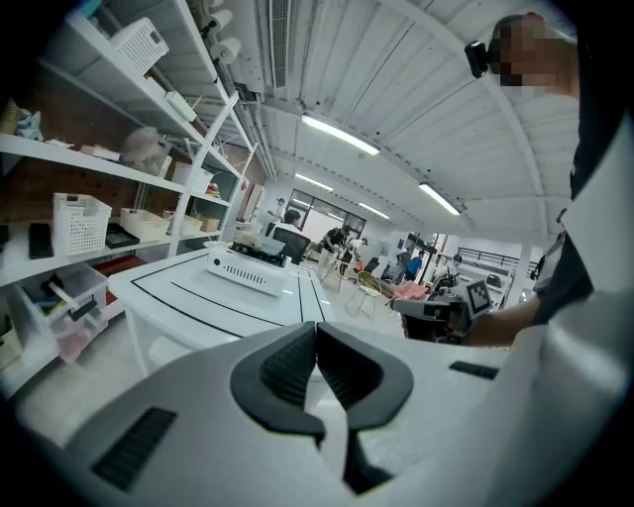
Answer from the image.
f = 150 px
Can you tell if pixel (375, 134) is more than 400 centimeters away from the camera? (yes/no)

no

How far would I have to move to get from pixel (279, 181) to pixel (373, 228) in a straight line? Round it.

about 344 centimeters

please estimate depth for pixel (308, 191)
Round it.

about 456 centimeters

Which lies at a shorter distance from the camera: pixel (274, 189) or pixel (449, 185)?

pixel (449, 185)

